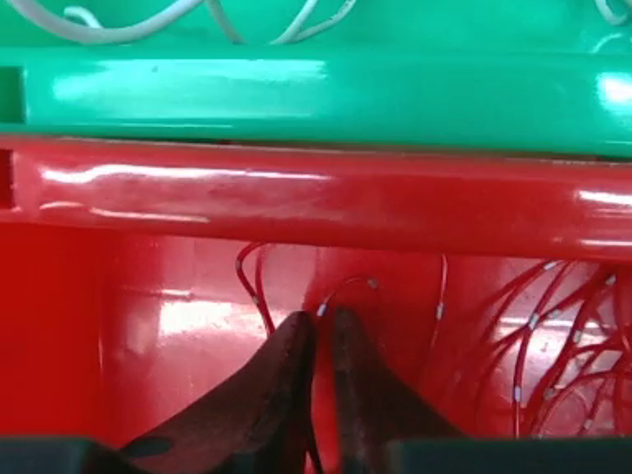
Question: How far away is the green plastic bin located at (486, 56) from the hand's fingertips?
[A] 7 inches
[B] 4 inches
[C] 14 inches
Answer: [B] 4 inches

